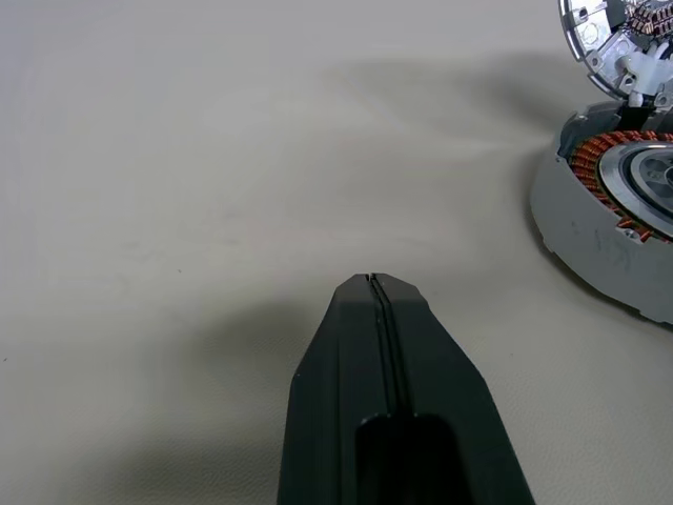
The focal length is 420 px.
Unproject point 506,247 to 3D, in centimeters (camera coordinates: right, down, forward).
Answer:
(5.7, -0.2, 13.9)

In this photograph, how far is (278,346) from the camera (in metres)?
0.111

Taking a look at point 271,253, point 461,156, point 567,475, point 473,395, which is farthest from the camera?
point 461,156

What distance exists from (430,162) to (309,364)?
120mm

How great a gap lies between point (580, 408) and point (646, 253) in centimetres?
4.4

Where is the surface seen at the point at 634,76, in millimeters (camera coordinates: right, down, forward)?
(110, -66, 152)

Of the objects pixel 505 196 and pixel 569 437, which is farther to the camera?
pixel 505 196

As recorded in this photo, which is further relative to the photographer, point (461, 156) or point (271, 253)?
point (461, 156)

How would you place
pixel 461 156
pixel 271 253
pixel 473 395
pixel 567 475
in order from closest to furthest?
pixel 473 395 → pixel 567 475 → pixel 271 253 → pixel 461 156

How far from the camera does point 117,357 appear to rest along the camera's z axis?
0.352 ft

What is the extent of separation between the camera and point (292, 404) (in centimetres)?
6.4

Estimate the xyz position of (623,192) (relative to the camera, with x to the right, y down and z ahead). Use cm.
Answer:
(8.8, -1.9, 12.6)

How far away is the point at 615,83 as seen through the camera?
0.497ft

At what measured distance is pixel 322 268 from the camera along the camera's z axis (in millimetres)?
129

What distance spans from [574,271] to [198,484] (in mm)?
124

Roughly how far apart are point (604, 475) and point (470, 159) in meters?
0.117

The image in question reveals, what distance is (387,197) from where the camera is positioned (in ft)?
0.499

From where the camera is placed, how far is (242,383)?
0.104 metres

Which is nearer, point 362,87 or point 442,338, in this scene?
point 442,338

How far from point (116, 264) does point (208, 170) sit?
50 mm

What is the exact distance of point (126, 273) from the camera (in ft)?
0.410

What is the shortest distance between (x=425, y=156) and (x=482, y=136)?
0.031m

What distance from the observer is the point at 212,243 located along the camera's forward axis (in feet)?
0.440
